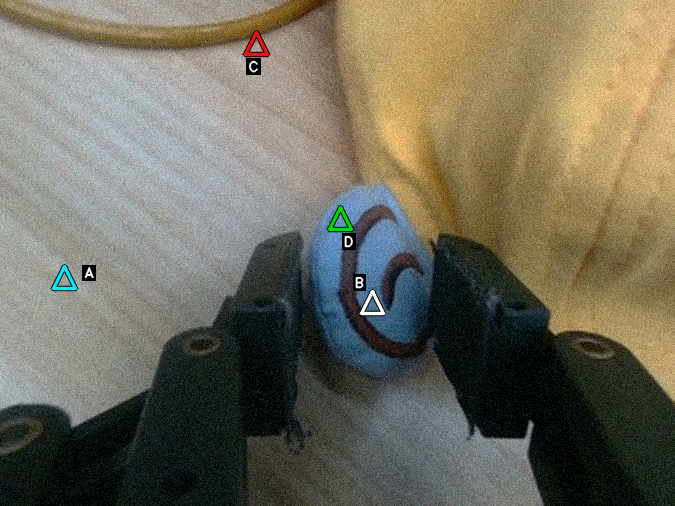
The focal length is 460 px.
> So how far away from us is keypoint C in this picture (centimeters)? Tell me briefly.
That's 14.0 cm.
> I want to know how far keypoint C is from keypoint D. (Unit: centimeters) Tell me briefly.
~7.1 cm
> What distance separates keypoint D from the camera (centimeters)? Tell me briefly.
Roughly 10.7 cm from the viewpoint.
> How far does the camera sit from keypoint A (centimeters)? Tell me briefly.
It's about 10.0 cm away.
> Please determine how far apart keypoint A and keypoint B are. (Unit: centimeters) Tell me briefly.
Straight line: 6.9 cm.
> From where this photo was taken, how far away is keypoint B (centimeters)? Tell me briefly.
Maybe 10.3 cm.
